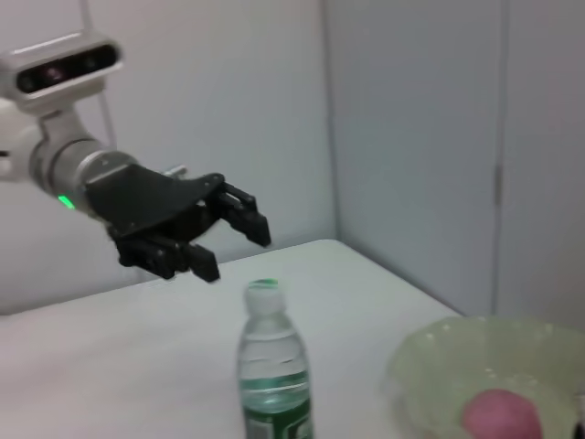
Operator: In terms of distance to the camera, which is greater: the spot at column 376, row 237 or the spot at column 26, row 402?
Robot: The spot at column 376, row 237.
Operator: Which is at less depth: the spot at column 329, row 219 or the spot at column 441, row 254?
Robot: The spot at column 441, row 254.
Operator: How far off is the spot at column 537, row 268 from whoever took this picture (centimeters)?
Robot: ~57.5 cm.
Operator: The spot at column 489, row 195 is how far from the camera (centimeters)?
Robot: ~61.7 cm.
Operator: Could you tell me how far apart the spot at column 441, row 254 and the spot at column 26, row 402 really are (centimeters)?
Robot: ~51.7 cm.
